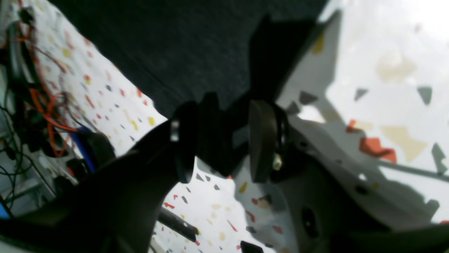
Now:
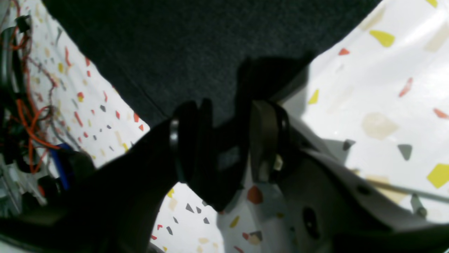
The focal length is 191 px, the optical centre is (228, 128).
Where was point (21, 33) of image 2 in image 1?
[25, 24]
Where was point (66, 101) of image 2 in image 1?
[76, 85]
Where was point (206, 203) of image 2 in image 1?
[213, 170]
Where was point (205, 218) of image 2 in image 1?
[215, 184]
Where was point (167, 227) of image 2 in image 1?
[181, 196]
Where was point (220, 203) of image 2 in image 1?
[227, 168]
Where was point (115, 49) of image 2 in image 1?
[108, 23]
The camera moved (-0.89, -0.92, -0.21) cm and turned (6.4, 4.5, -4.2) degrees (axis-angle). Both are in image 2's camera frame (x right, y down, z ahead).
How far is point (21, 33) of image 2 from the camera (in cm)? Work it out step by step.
In image 1: (25, 24)
Lens distortion: too large to triangulate
Depth by eye ≈ 24.0 cm
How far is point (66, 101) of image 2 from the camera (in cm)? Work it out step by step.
In image 1: (76, 85)
Lens distortion: small
Corrected for the turn = (76, 85) rotated by (-6.4, -4.5, 4.2) degrees = (57, 93)
Parallax in x = 57 - 66 = -9 px, too small to triangulate
Depth by eye ≈ 22.9 cm
